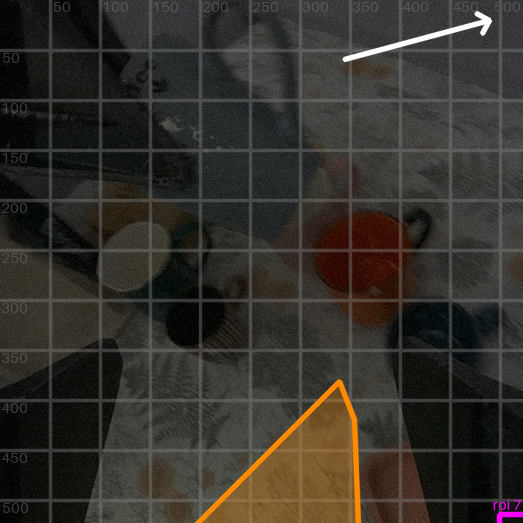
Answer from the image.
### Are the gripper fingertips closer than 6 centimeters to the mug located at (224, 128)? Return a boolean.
False

